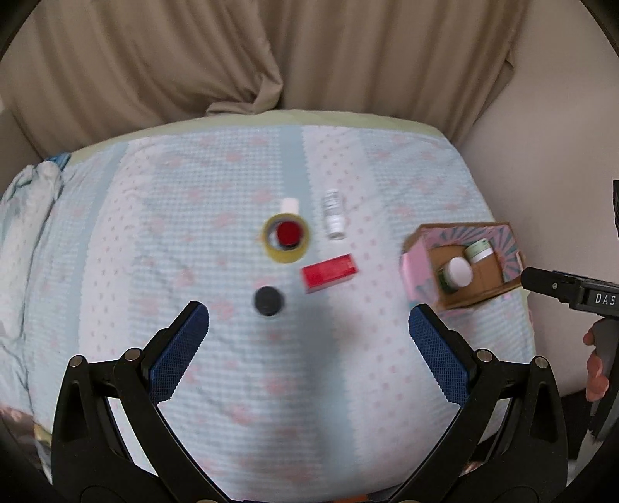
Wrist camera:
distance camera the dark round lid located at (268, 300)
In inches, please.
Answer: Somewhere near 15.7 inches.
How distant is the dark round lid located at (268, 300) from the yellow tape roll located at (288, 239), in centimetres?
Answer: I get 12.8 centimetres.
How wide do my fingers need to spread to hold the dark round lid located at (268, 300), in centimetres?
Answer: Somewhere near 5.3 centimetres.
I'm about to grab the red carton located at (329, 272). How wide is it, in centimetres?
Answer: Close to 4.5 centimetres.
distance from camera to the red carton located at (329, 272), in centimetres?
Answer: Approximately 43.9 centimetres.
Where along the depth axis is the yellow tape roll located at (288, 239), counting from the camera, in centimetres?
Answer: The depth is 46.6 centimetres.
